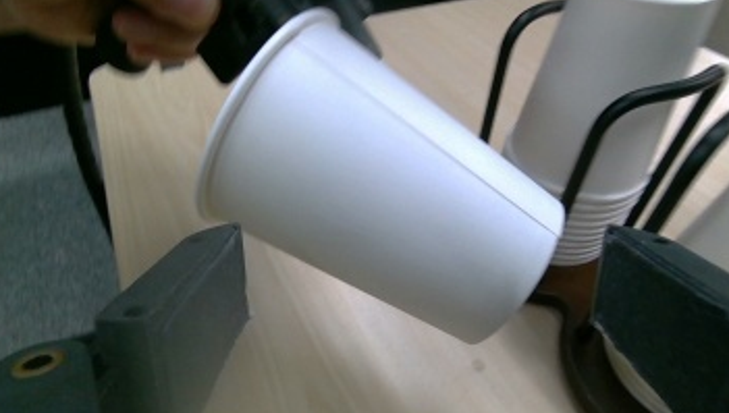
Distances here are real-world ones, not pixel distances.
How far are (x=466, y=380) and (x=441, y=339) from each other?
0.95 inches

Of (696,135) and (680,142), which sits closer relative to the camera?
(680,142)

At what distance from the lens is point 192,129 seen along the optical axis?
36.0 cm

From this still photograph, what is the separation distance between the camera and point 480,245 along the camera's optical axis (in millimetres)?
133

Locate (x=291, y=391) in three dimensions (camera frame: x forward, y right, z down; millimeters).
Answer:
(209, -34, 86)

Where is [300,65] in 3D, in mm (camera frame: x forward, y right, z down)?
(125, -18, -39)

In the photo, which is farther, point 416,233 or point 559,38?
point 559,38

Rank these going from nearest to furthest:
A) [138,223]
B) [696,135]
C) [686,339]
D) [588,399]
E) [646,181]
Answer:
1. [686,339]
2. [588,399]
3. [646,181]
4. [138,223]
5. [696,135]

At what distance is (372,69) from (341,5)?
2.02 inches

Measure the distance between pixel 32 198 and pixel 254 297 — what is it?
1.24 m

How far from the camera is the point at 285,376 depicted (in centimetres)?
21.5

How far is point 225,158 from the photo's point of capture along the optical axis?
0.421 feet

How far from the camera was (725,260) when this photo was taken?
149mm

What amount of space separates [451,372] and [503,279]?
0.324ft

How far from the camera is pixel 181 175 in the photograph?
12.62 inches

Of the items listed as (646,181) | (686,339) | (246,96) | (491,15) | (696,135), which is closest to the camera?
(686,339)

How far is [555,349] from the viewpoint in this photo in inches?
8.80

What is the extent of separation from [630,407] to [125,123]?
0.39 meters

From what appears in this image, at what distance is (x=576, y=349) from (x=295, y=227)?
15.8 cm

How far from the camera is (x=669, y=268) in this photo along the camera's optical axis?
74mm

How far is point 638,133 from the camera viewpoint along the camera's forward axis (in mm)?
194

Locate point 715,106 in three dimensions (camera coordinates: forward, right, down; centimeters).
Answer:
(39.3, 31.4, -8.9)

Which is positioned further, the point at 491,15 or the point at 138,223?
the point at 491,15
